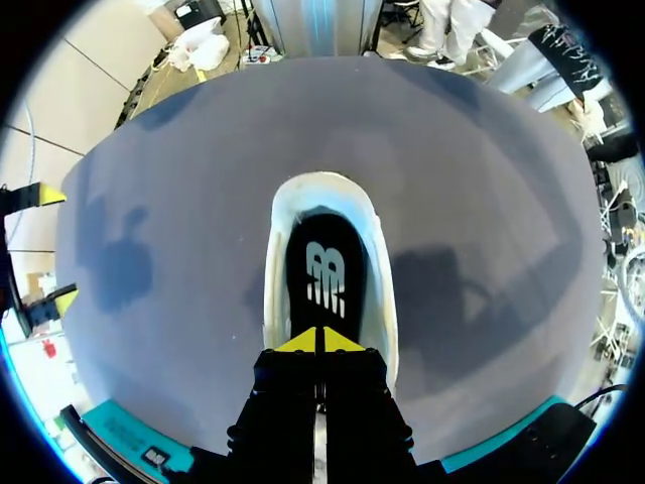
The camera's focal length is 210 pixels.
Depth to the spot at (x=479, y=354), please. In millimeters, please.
186 mm or so.

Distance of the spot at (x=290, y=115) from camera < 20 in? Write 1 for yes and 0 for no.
1

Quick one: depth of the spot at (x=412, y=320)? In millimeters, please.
That's 194 mm.

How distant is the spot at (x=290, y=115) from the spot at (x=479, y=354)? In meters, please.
About 0.37 m, straight-line.

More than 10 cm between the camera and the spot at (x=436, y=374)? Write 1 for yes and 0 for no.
1

